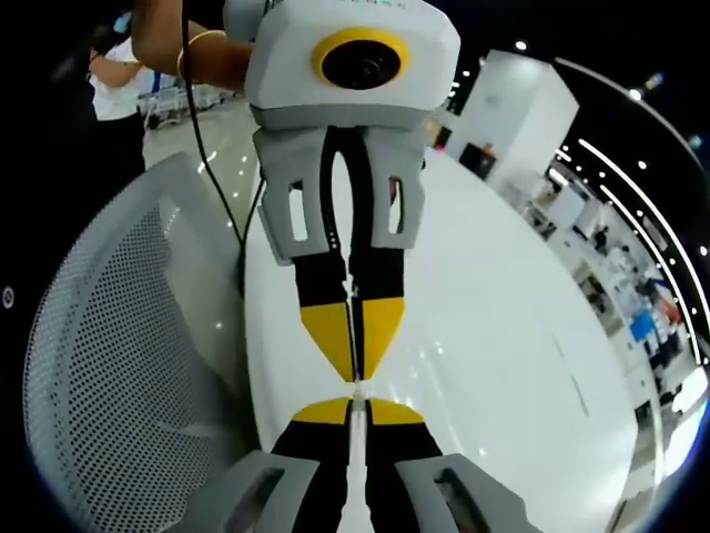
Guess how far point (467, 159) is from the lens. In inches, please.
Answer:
86.2 inches.
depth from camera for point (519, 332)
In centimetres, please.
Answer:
36.3 centimetres.
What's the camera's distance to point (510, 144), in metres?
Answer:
1.749 metres.
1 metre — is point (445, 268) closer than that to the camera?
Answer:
Yes.
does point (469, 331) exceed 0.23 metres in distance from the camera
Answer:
Yes.
